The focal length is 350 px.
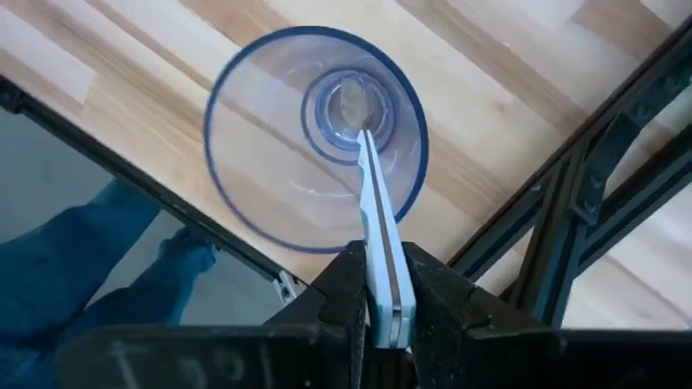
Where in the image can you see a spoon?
[375, 238]

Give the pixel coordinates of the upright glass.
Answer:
(314, 138)

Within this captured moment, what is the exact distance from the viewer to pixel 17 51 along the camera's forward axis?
0.982 feet

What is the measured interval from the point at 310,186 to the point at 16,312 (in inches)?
23.15

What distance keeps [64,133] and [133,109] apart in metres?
0.08

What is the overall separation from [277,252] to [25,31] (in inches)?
11.21

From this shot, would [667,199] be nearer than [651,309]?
Yes

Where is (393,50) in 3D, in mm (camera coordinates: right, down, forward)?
(33, -113, 267)

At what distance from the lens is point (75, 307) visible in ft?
2.10

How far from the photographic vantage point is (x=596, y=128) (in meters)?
0.25

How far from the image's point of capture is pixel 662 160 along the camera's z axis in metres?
0.26

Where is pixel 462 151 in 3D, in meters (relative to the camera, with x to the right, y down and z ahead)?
(0.093, -0.039, 0.291)

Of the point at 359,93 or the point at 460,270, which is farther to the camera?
the point at 460,270

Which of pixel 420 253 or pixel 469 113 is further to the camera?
pixel 469 113

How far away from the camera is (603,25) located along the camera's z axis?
246mm

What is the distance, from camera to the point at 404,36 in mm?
263

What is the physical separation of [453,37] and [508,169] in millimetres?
115

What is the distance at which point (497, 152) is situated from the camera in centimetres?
28.8

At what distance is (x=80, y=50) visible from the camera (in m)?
0.29
